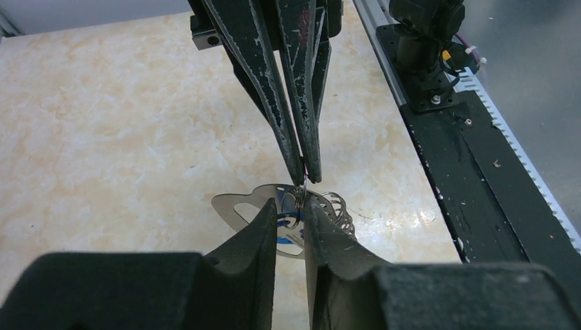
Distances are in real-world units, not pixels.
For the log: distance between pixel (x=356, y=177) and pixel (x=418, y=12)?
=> 220 millimeters.
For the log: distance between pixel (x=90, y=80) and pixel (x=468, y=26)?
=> 669 millimeters.
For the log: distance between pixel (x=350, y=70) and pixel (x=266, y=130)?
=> 177 millimeters.
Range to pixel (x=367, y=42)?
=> 533 millimeters.
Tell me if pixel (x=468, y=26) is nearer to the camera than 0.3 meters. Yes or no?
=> No.
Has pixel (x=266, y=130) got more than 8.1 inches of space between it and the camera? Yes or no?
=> Yes.
